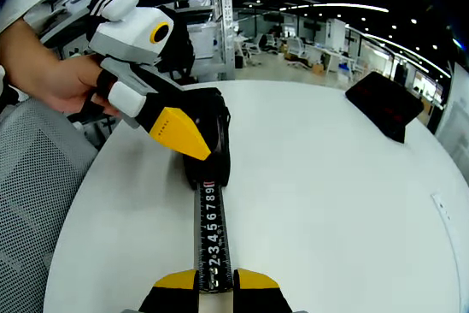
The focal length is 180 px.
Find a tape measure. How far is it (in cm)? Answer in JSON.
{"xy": [213, 252], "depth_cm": 11.6}
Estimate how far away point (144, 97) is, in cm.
12.2
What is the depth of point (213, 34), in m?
0.84
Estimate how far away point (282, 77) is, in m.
2.65
